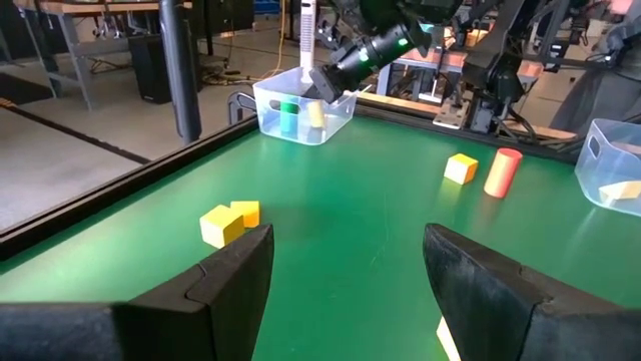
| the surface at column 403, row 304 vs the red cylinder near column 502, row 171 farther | the red cylinder near column 502, row 171 |
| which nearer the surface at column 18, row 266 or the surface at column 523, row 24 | the surface at column 18, row 266 |
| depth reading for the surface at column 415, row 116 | 26.5 inches |
